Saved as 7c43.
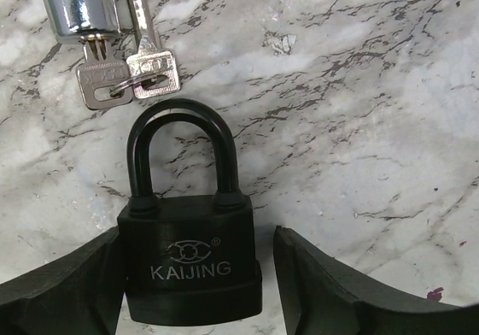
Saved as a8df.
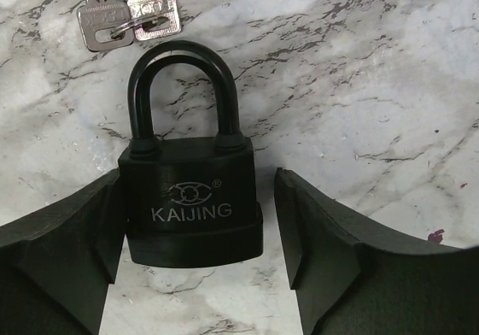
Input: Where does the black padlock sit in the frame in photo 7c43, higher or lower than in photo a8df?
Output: lower
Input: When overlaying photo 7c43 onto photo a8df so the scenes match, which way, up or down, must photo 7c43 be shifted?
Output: up
